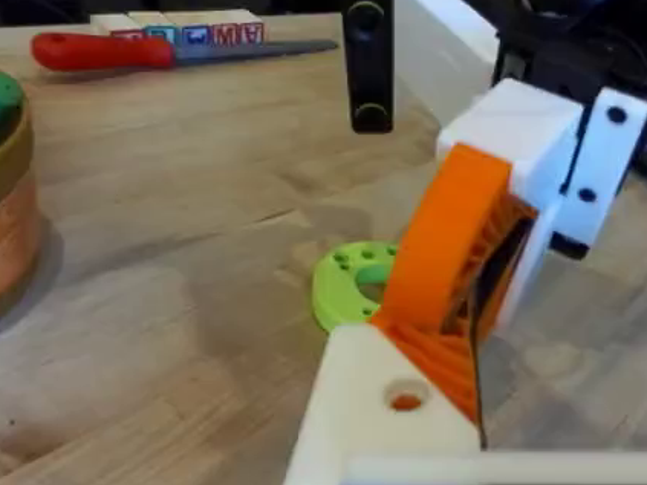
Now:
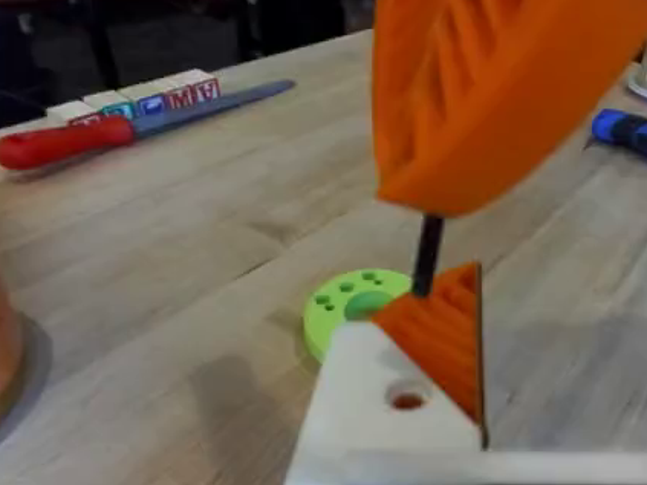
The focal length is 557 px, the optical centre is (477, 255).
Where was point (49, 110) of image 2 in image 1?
[93, 17]
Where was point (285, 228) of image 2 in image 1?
[311, 184]
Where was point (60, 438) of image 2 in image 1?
[60, 342]
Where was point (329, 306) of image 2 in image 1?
[344, 266]
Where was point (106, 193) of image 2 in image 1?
[137, 111]
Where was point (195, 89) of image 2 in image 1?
[240, 29]
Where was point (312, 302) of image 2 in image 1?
[328, 260]
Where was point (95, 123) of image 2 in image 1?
[137, 40]
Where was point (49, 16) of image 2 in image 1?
out of view
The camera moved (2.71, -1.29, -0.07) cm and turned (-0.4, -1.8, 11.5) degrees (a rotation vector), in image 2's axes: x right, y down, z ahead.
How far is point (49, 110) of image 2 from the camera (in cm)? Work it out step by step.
Match in image 1: (93, 17)
Lens distortion: small
With the camera's turn undone = (93, 17) rotated by (0.4, 1.8, -11.5) degrees = (78, 96)
Shift in x = 78 - 49 = 29 px
Pixels from centre = 78 - 477 = -399 px
Depth = (focal length * move right - pixels from centre * move ahead) / shift = (557 * 2.71 - (-399) * (-0.07)) / 29 = (1509.47 - 27.93) / 29 = 1481.54 / 29 = 51.1 cm
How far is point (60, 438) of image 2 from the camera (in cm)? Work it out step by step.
Match in image 1: (60, 342)
Lens distortion: small
With the camera's turn undone = (60, 342) rotated by (0.4, 1.8, -11.5) degrees = (112, 414)
Shift in x = 112 - 60 = 52 px
Pixels from centre = 112 - 477 = -365 px
Depth = (focal length * move right - pixels from centre * move ahead) / shift = (557 * 2.71 - (-365) * (-0.07)) / 52 = (1509.47 - 25.55) / 52 = 1483.92 / 52 = 28.5 cm
